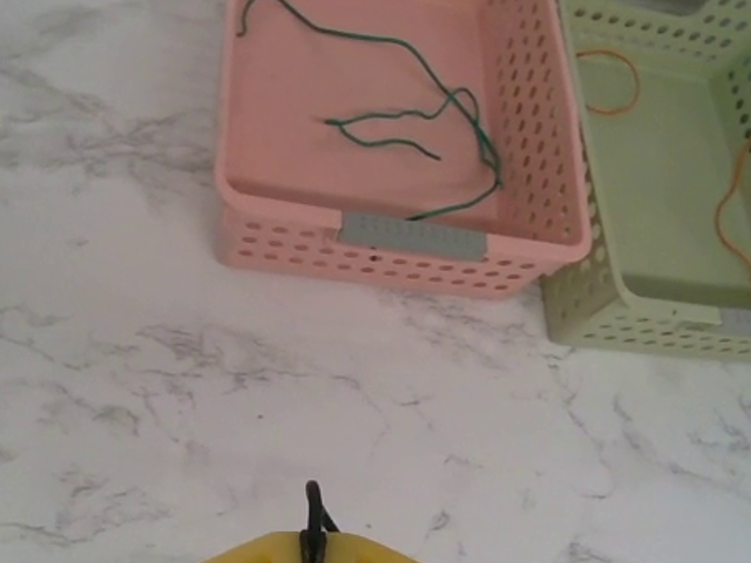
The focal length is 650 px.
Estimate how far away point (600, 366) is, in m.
0.431
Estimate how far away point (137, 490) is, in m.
0.341
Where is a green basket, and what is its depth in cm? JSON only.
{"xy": [733, 65], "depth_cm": 52.9}
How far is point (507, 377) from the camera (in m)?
0.413
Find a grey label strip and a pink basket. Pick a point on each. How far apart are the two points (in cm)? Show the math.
Grey label strip: pixel (364, 230), depth ≈ 33.0 cm
Pink basket: pixel (283, 206), depth ≈ 32.4 cm
Offset in the image plane ≈ 4.2 cm
Depth offset = 33.0 − 32.4 = 0.6 cm
Straight-line distance = √(offset in the image plane² + depth offset²) = √(4.2² + 0.6²) = 4.2 cm
